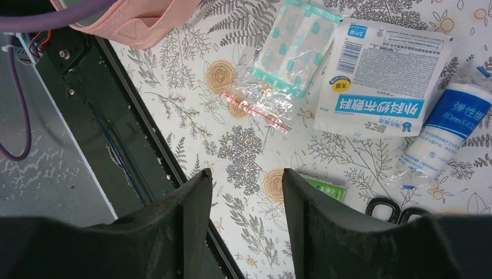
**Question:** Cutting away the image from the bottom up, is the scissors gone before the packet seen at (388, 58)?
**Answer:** yes

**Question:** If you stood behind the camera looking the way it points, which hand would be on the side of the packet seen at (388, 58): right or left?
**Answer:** right

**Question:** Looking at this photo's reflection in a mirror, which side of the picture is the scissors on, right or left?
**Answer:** left

